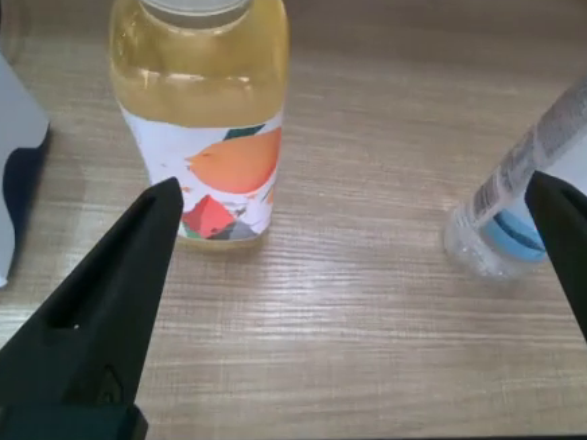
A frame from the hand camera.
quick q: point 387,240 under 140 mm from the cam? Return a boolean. false
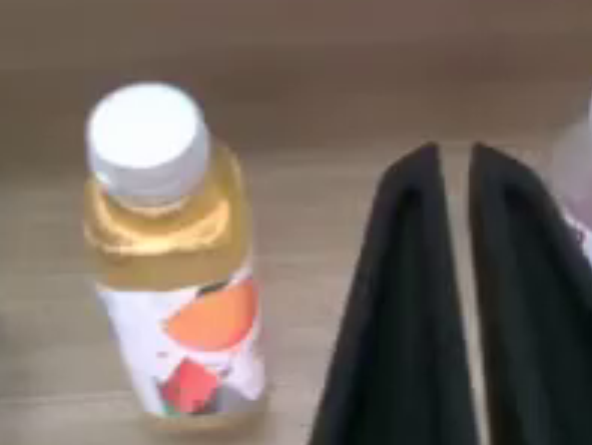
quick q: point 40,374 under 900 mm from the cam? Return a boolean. true
